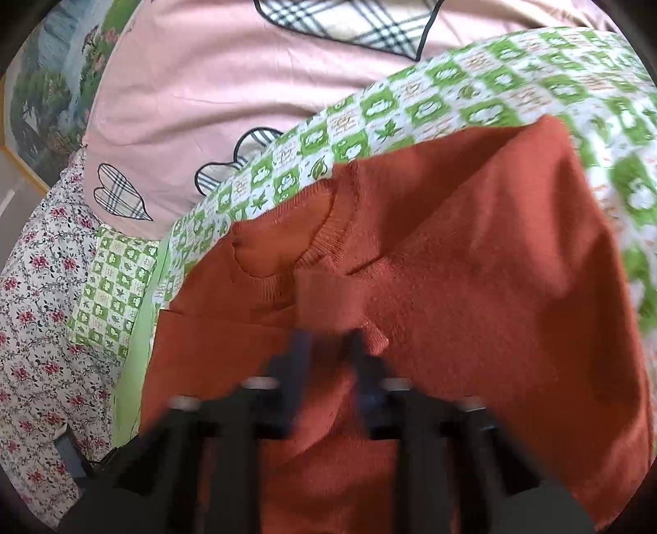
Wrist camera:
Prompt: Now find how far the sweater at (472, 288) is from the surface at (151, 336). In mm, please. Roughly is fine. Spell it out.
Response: Five hundred sixteen millimetres

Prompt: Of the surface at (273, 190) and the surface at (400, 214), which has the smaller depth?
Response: The surface at (400, 214)

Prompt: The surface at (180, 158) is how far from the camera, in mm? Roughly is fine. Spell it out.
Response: Three hundred thirty-five millimetres

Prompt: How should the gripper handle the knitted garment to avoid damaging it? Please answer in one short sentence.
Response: It should grip the fabric gently and avoid pulling hard, so that the knit does not stretch or snag.

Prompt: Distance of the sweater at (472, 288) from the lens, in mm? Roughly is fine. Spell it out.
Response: One hundred fourteen millimetres

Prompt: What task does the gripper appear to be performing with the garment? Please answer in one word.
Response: Folding

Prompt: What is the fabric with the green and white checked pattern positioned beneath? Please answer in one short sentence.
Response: It lies beneath the rust-orange sweater.

